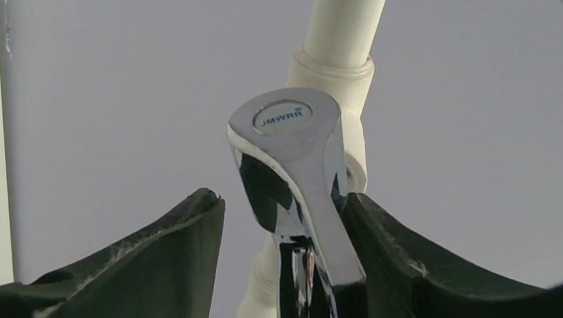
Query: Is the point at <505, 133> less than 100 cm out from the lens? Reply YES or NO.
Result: YES
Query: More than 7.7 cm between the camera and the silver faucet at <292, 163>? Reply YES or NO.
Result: YES
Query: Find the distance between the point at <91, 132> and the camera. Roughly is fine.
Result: The estimated depth of the point at <91, 132> from the camera is 61 cm.
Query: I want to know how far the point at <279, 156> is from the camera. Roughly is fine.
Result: The point at <279, 156> sits 10 cm from the camera.
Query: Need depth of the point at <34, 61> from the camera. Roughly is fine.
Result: In camera coordinates, the point at <34, 61> has a depth of 56 cm.
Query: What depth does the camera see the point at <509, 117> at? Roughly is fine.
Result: In camera coordinates, the point at <509, 117> has a depth of 55 cm.
